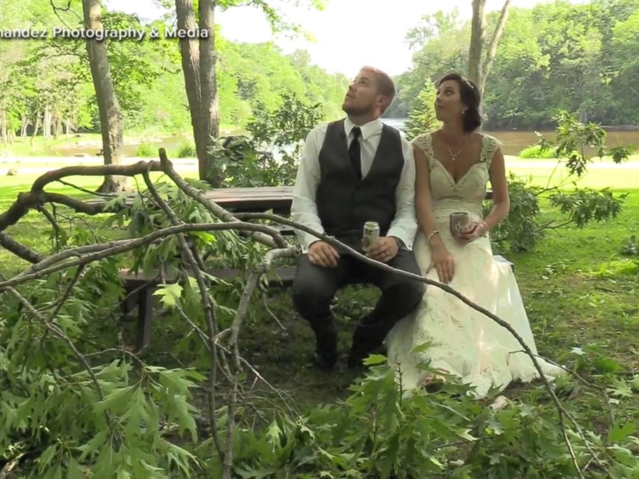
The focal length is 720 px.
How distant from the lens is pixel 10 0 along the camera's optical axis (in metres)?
31.7

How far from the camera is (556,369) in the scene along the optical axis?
3479mm

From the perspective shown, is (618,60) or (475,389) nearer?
(475,389)

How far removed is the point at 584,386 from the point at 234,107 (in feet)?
110

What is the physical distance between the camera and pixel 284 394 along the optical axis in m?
2.21

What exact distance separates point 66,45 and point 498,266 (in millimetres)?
12653

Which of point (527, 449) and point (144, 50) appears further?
point (144, 50)

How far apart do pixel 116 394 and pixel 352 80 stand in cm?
271

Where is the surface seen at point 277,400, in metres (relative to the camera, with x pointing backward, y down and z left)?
(-3.01, 0.67, 0.18)

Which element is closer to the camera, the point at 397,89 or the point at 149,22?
the point at 397,89

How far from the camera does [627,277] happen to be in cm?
547

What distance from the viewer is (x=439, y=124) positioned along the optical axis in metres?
10.8

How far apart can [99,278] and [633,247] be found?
525 cm

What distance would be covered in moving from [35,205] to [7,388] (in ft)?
1.95

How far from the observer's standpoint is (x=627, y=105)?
51.5 m

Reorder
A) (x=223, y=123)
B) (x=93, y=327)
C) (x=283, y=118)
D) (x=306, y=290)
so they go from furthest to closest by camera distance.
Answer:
1. (x=223, y=123)
2. (x=283, y=118)
3. (x=93, y=327)
4. (x=306, y=290)

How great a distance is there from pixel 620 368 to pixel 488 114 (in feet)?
165

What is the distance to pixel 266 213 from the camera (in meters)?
1.83

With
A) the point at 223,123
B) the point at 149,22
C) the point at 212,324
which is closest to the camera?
the point at 212,324

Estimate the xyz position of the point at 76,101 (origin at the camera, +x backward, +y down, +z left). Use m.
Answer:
(-27.65, -5.35, 9.45)

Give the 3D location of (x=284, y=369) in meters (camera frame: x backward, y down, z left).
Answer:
(-3.63, 0.65, 0.18)

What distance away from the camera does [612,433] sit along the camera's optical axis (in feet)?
5.82

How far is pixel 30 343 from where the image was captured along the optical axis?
1746 mm
